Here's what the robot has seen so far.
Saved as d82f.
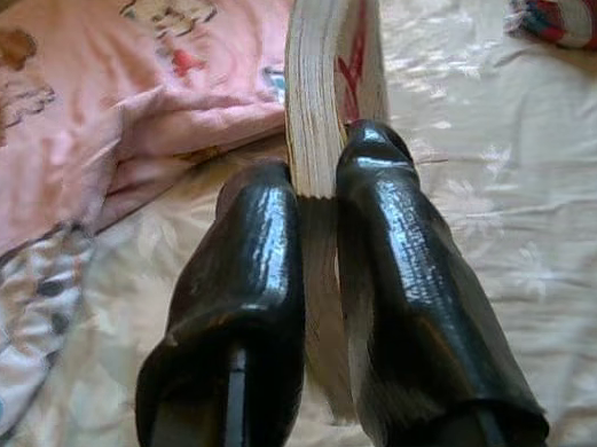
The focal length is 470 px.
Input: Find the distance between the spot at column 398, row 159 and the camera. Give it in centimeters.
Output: ~8.4 cm
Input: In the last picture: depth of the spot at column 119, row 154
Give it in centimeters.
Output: ~50.5 cm
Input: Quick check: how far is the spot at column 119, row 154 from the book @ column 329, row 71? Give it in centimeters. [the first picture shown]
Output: ~46.2 cm
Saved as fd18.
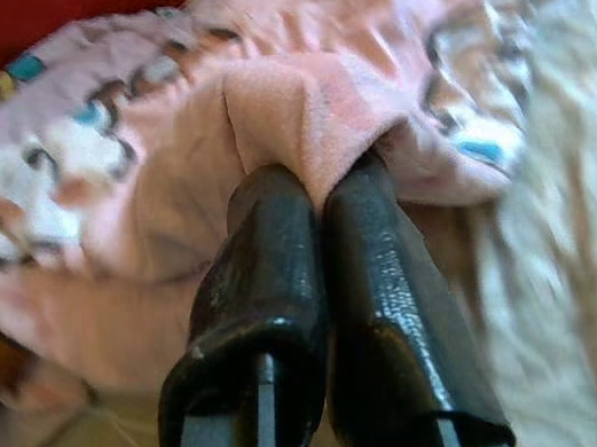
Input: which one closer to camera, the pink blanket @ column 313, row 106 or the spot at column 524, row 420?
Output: the pink blanket @ column 313, row 106
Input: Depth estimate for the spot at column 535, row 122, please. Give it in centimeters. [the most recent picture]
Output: ~30.3 cm
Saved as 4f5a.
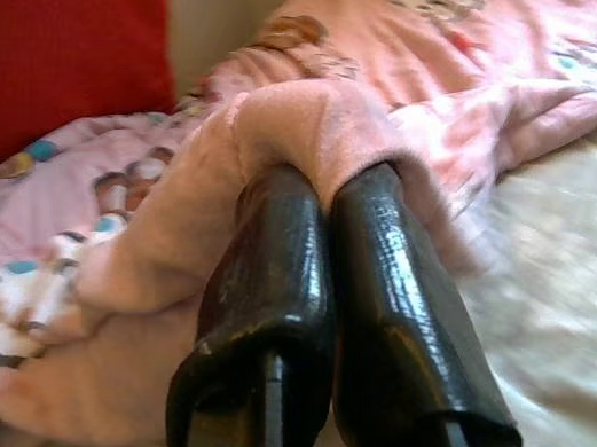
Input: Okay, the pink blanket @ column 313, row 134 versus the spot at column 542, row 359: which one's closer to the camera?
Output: the pink blanket @ column 313, row 134
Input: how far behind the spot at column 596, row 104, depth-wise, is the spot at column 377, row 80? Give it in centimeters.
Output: ~12.5 cm
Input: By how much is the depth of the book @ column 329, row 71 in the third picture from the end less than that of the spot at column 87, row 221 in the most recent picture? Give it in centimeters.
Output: 43.2 cm
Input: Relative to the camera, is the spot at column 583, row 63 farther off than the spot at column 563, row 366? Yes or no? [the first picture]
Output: yes
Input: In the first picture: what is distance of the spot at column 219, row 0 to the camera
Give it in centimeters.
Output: ~88.0 cm
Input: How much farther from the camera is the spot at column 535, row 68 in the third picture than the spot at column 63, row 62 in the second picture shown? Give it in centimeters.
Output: 17.7 cm
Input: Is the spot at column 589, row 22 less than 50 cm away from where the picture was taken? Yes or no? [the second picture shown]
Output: yes
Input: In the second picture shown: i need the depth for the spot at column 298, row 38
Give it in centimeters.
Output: ~38.7 cm
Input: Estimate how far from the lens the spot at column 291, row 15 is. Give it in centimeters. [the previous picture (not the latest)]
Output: ~41.4 cm
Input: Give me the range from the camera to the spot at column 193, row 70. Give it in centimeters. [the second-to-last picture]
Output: ~41.8 cm
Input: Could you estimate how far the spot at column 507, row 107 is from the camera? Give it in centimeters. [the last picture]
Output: ~58.9 cm
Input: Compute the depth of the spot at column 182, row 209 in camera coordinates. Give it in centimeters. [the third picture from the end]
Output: ~53.3 cm
